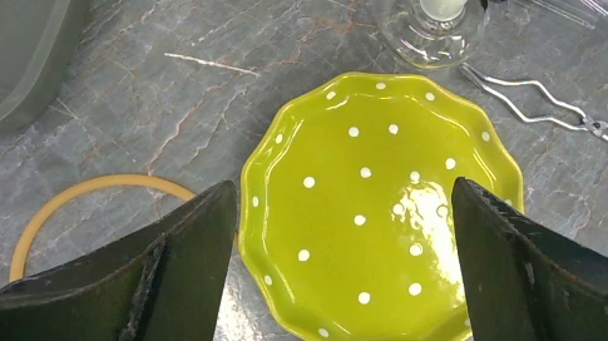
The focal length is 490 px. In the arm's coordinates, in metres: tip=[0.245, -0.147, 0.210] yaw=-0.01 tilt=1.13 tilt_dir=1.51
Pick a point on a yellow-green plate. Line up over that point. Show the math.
Yellow-green plate: at (349, 248)
Where the gripper would land: (320, 227)
Gap right in the image: about 0.019 m
Gap up in the image: about -0.015 m
Image right, in the arm's axes = (cos(yaw), sin(yaw)) = (cos(-0.01), sin(-0.01)) = (1.000, -0.010)
Image up, in the arm's axes = (-sin(yaw), cos(yaw)) = (0.010, 1.000)
Move = gap right * image right + gap up * image up = 0.019 * (1.000, -0.010) + (-0.015) * (0.010, 1.000) = (0.019, -0.015) m
Target = tip + move = (0.245, -0.147) + (0.019, -0.015) = (0.264, -0.162) m
Distance to move = sqrt(0.019^2 + (-0.015)^2) = 0.024 m
Already lined up (within 0.02 m)? 0.024 >= 0.02, so no
